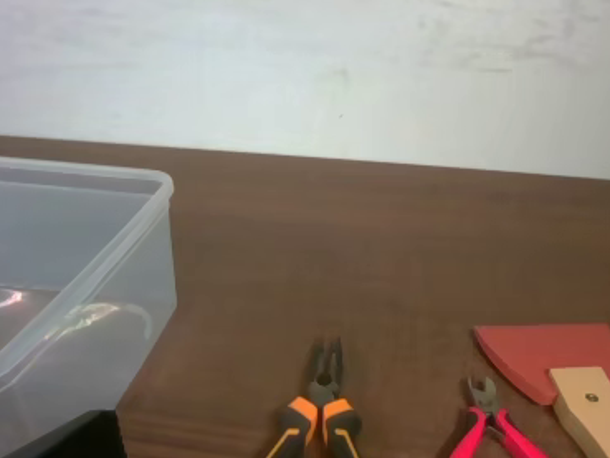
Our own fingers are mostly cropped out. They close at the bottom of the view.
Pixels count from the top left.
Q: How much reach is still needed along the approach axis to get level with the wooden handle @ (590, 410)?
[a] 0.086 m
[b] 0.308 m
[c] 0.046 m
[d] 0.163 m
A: [d] 0.163 m
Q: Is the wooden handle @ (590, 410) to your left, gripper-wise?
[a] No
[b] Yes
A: [a] No
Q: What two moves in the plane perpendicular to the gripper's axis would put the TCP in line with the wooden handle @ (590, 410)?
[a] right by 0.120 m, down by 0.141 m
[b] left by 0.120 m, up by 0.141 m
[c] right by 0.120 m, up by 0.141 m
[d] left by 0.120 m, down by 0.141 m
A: [a] right by 0.120 m, down by 0.141 m
